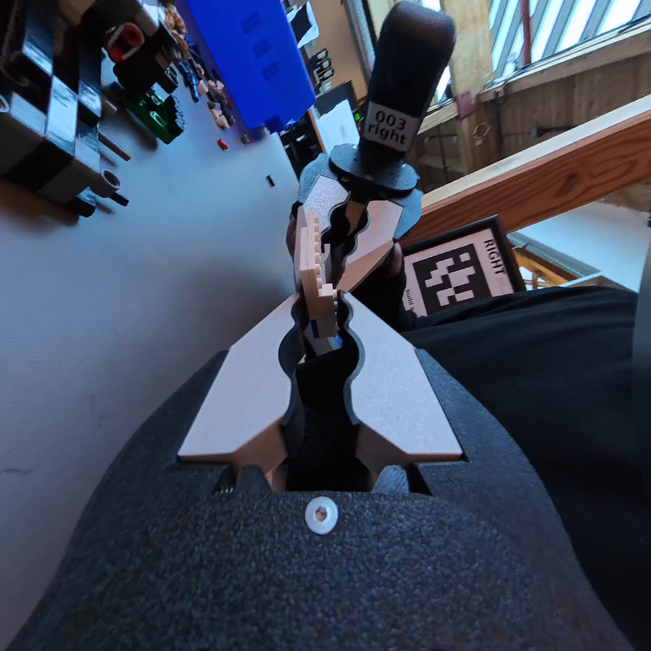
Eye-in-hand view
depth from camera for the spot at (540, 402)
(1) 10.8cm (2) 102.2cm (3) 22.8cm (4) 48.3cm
(3)

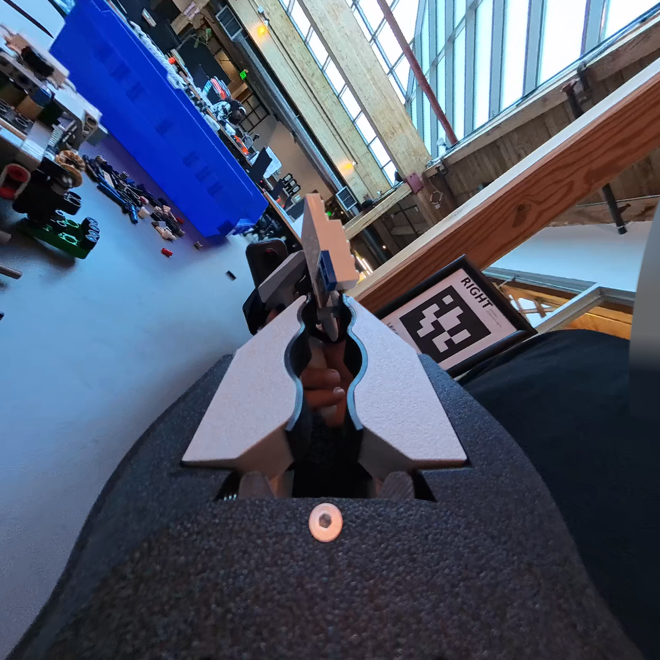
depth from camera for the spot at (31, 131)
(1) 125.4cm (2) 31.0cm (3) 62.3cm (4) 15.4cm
(4)

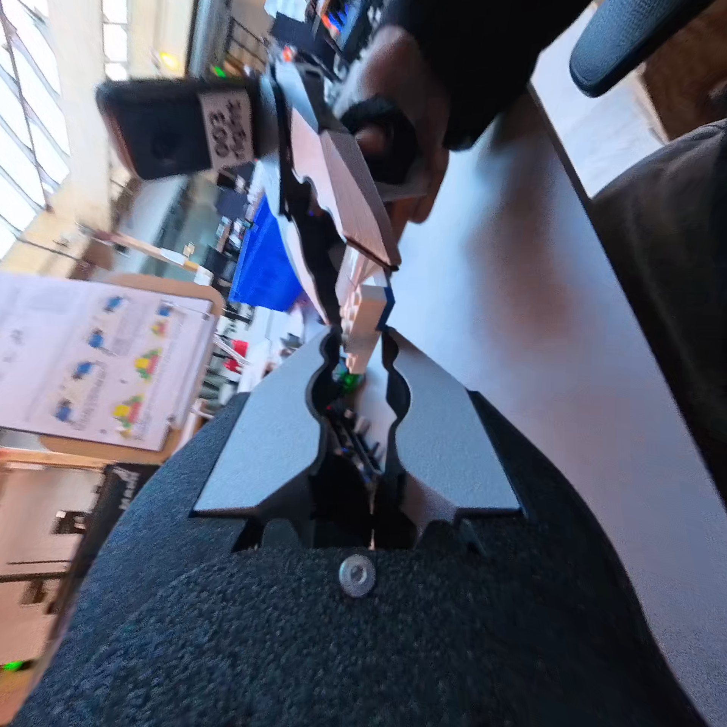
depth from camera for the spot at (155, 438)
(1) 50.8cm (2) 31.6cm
(1)

